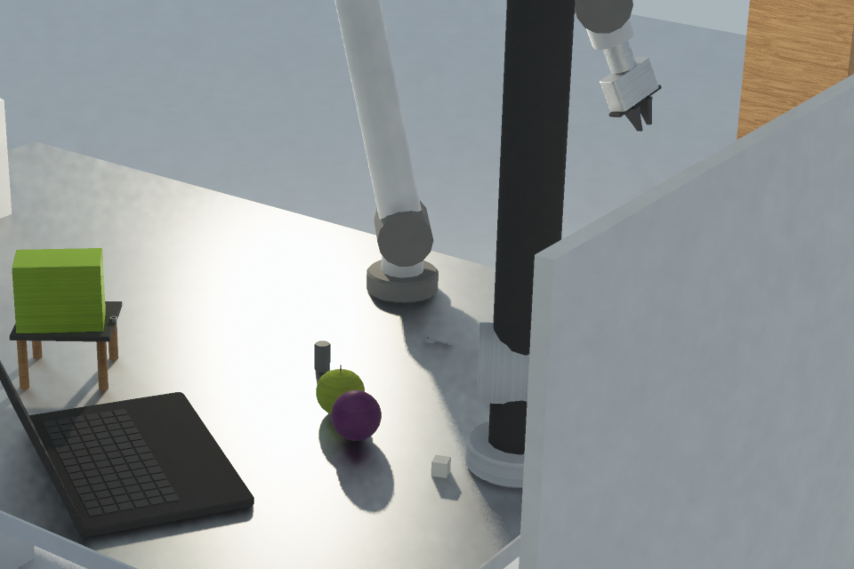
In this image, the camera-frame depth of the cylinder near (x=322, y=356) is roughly 2.59 meters.
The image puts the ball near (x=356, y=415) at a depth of 2.37 meters.
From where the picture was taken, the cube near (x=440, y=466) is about 2.32 meters away.
